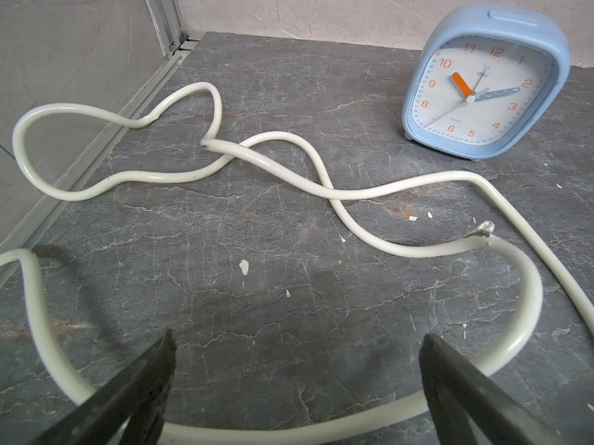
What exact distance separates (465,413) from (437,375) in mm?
12

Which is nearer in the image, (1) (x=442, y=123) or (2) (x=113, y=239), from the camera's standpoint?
(2) (x=113, y=239)

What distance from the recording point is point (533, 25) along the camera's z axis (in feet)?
0.500

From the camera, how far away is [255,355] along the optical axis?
143 millimetres

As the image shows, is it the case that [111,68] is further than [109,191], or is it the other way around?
[111,68]

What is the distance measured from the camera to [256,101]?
267 millimetres

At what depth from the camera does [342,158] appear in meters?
0.223

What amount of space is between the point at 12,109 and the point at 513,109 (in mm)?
422

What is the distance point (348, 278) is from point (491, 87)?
0.172 m

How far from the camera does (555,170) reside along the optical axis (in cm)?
22.0

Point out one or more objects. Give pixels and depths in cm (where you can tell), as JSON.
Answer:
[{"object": "blue alarm clock", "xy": [482, 85], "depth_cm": 18.4}, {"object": "looping white cord", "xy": [291, 177]}]

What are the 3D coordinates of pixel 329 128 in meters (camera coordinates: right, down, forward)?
(0.032, -0.088, 0.244)

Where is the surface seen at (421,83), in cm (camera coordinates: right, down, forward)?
(10.2, -10.8, 20.1)

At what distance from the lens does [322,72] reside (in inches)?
11.75

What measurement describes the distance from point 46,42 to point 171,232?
9.52 inches

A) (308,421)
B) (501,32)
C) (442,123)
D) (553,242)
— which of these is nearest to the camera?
(308,421)

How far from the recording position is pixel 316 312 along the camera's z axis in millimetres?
156

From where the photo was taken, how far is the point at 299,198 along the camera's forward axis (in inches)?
7.86
